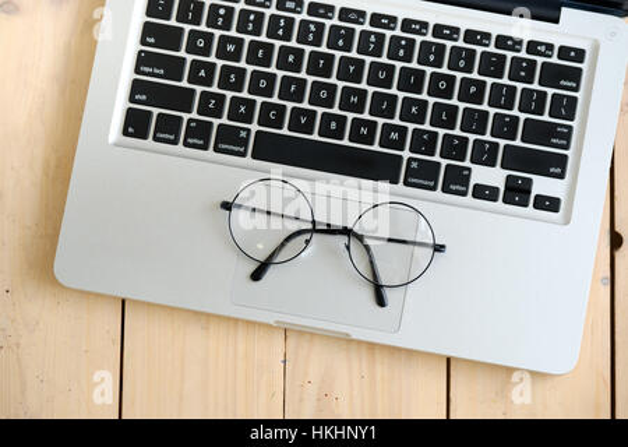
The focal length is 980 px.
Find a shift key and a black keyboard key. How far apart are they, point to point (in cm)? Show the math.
Shift key: pixel (535, 162), depth ~ 59.3 cm
Black keyboard key: pixel (327, 157), depth ~ 60.0 cm
Difference across the image ~ 12.6 cm
Depth difference = 60.0 - 59.3 = 0.7 cm
Straight-line distance = sqrt(difference across the image**2 + depth difference**2) = sqrt(12.6**2 + 0.7**2) = 12.6 cm
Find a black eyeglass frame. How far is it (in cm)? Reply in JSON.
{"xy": [330, 231], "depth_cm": 60.3}
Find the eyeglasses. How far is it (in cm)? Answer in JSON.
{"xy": [296, 226], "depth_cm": 60.6}
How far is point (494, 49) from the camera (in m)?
0.600
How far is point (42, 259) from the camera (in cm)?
64.1
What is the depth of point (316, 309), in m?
0.602
